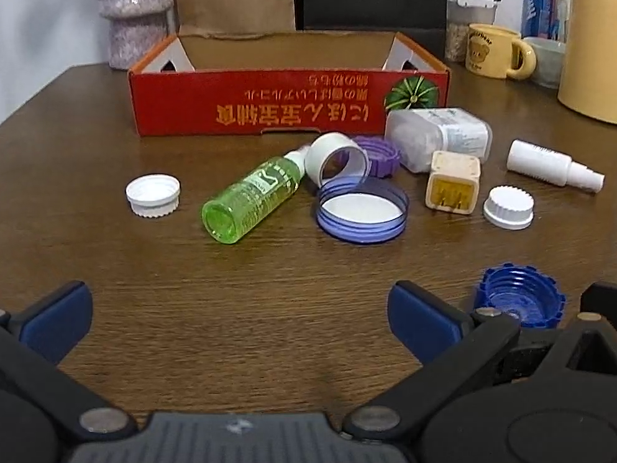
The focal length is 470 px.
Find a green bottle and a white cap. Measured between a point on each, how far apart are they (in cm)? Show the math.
Green bottle: at (250, 197), depth ≈ 30.7 cm
White cap: at (151, 195), depth ≈ 34.0 cm
Offset in the image plane ≈ 7.2 cm
Depth offset = 34.0 - 30.7 = 3.3 cm
Total distance = sqrt(offset in the image plane^2 + depth offset^2) = sqrt(7.2^2 + 3.3^2) = 7.9 cm
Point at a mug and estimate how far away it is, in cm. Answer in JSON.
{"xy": [493, 60], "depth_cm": 67.0}
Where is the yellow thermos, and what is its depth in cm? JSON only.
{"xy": [612, 15], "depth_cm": 43.8}
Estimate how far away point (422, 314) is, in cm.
11.3
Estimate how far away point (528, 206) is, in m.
0.30
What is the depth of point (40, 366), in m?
0.07
